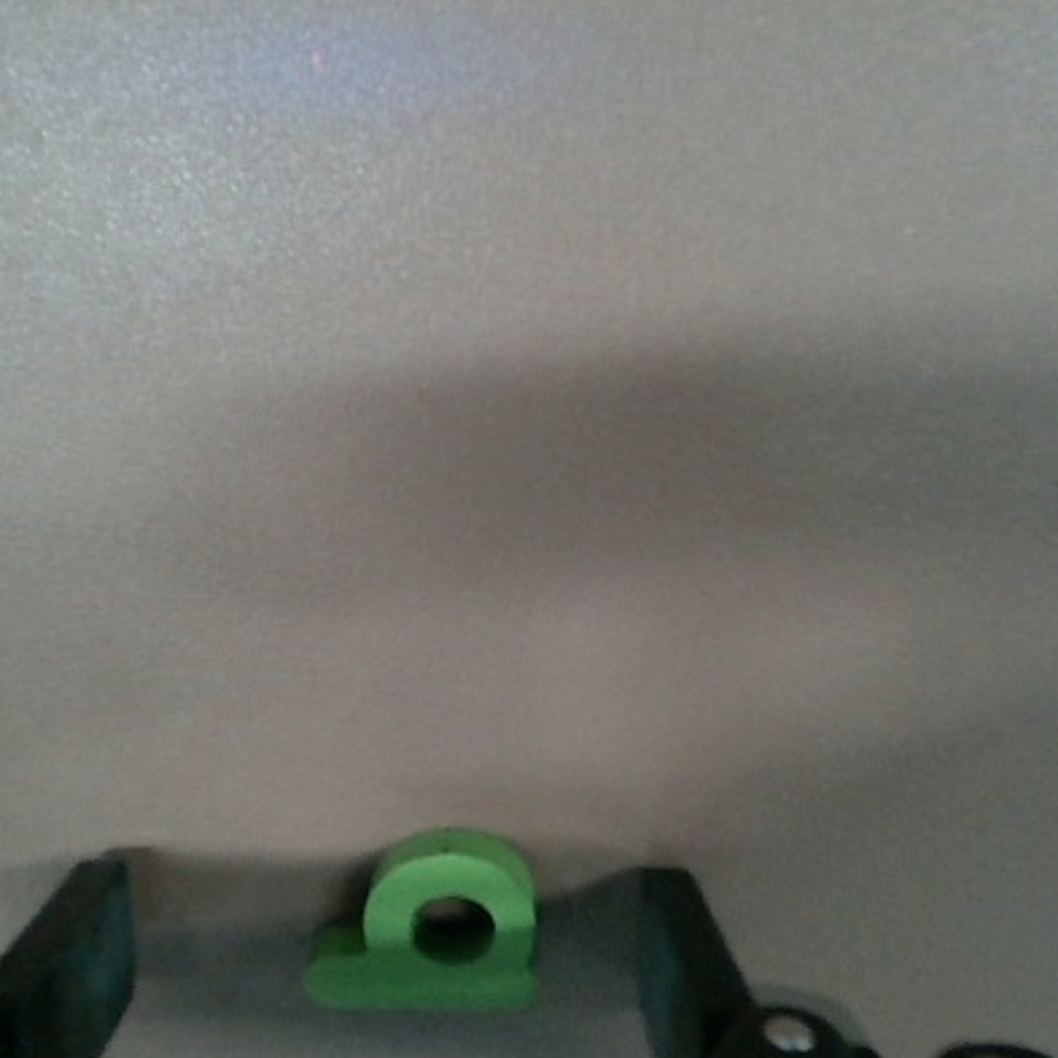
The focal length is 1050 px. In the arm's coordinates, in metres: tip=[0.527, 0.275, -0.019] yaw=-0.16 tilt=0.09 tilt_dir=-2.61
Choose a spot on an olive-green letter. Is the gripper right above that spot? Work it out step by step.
Olive-green letter: pixel (448, 930)
Going straight down, the gripper lands at: (390, 905)
Offset right in the picture ≈ 0.010 m
Offset up in the picture ≈ 0.005 m (measured in the arm's xy plane; from this camera angle, the point appears below the landing spot)
Picture right, in the arm's axes = (cos(yaw), sin(yaw)) = (cos(-0.16), sin(-0.16)) = (0.987, -0.159)
Picture up, in the arm's axes = (-sin(yaw), cos(yaw)) = (0.159, 0.987)
Move = offset right * picture right + offset up * picture up = 0.010 * (0.987, -0.159) + 0.005 * (0.159, 0.987) = (0.011, 0.003) m
New position = tip + move = (0.527, 0.275) + (0.011, 0.003) = (0.538, 0.278) m
Distance to move = sqrt(0.011^2 + 0.003^2) = 0.011 m
Lined up (within 0.02 m)? 0.011 < 0.02, so yes
